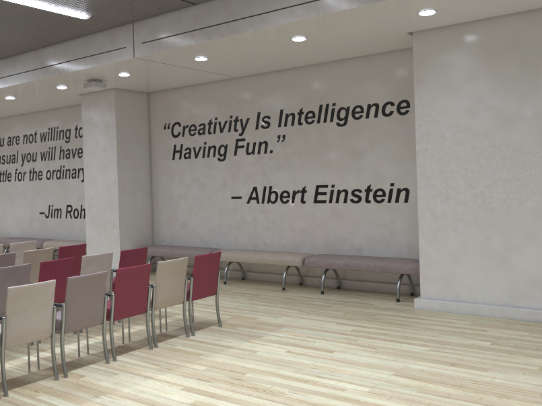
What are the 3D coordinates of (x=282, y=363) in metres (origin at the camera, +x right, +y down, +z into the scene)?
(0.10, 1.48, 5.52)

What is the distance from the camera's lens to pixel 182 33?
779cm

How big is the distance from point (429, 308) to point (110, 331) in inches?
157

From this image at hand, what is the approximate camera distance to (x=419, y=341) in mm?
6174

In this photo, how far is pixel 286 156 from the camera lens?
9796 mm

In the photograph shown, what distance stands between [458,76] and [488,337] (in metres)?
3.08

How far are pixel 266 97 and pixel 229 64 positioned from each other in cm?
108

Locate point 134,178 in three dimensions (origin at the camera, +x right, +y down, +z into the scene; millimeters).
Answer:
(-2601, -470, 11304)

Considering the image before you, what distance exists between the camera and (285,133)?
32.1 feet

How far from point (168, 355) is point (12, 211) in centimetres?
1031

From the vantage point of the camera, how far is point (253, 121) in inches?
400

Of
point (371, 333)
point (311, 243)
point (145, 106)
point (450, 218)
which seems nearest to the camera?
point (371, 333)

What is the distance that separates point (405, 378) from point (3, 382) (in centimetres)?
330

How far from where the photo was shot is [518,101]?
6.92 meters

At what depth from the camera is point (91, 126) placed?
11336 millimetres

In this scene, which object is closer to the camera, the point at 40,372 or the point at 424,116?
the point at 40,372

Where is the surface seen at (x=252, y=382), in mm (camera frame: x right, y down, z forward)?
(-159, 1501, 5020)

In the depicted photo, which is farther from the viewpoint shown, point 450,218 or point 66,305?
point 450,218

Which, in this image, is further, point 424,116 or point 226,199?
point 226,199

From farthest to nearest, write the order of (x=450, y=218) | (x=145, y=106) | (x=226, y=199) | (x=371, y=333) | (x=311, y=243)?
(x=145, y=106) → (x=226, y=199) → (x=311, y=243) → (x=450, y=218) → (x=371, y=333)

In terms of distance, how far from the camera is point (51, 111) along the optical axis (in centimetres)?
1345

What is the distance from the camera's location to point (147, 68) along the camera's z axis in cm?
913

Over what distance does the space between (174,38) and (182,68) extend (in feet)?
4.48
